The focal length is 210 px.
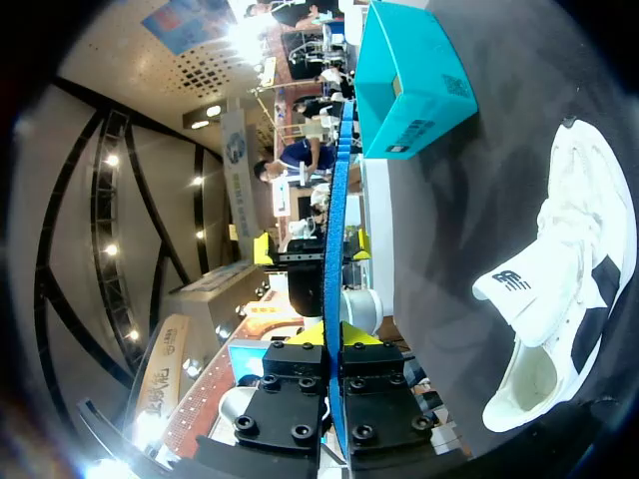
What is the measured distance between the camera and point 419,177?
524 millimetres

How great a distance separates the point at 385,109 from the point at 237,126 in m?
6.642

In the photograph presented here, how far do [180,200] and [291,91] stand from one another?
4.779 metres

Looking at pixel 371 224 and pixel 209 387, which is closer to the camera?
pixel 371 224

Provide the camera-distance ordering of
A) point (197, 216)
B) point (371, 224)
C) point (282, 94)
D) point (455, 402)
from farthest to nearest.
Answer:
point (197, 216) → point (282, 94) → point (371, 224) → point (455, 402)

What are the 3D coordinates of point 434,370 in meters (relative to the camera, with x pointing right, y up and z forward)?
(0.278, -0.344, 0.454)

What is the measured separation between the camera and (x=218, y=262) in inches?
282.07

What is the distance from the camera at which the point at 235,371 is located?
1.277 metres

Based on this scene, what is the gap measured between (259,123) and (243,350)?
6672 millimetres

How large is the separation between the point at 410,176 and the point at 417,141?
177 mm

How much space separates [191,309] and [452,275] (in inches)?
230.78

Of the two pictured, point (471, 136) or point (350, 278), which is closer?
point (471, 136)

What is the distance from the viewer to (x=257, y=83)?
4.380m

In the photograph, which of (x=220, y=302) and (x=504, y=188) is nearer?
(x=504, y=188)

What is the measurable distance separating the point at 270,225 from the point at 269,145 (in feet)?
9.368

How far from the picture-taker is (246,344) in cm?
136.3

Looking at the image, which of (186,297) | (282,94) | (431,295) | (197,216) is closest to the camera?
(431,295)

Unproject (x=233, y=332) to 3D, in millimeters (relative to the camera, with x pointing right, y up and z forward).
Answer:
(-2454, -2133, 4405)

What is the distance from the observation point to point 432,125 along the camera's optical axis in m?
0.320

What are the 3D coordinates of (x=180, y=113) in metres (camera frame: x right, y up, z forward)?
(-4.933, 4.263, 4.373)

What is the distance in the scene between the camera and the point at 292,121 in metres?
5.670

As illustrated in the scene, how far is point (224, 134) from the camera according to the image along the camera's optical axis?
5.406 meters

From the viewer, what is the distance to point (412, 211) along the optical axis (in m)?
0.604
